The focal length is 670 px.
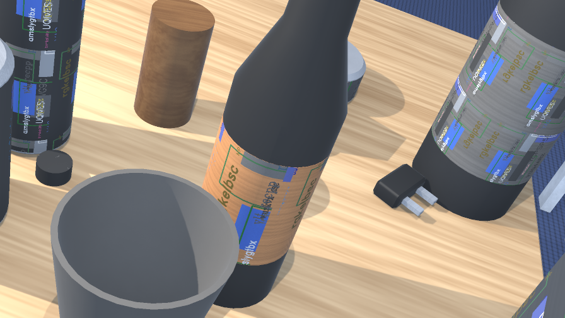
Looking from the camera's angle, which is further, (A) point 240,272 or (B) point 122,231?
(A) point 240,272

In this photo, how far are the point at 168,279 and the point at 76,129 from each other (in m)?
0.17

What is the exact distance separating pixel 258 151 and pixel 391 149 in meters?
0.27

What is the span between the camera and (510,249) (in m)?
0.52

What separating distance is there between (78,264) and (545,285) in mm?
221

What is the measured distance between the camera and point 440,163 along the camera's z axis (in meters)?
0.52

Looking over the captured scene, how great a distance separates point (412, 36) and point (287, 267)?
410mm

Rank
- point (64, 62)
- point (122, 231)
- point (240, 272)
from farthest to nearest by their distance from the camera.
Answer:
point (64, 62) > point (240, 272) > point (122, 231)

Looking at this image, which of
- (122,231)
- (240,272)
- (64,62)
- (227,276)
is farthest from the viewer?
(64,62)

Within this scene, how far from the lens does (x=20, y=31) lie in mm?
382

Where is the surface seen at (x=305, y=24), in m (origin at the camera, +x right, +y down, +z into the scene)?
(0.010, -0.060, 0.296)

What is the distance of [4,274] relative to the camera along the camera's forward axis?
37.1 cm

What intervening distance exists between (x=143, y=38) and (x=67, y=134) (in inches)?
6.52

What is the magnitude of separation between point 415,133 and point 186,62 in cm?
23.4

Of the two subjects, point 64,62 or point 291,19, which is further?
point 64,62

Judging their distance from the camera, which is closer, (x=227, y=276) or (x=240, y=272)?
(x=227, y=276)

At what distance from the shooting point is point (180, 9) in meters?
0.47

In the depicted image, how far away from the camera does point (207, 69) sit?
58.5 cm

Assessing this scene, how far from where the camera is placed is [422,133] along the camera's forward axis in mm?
607

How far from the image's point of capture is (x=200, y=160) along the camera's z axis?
491 mm

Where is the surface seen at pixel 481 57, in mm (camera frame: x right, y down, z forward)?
(142, -73, 478)

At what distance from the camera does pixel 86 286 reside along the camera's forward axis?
27.0 centimetres

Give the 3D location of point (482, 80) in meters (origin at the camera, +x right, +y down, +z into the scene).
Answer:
(0.143, -0.056, 0.477)
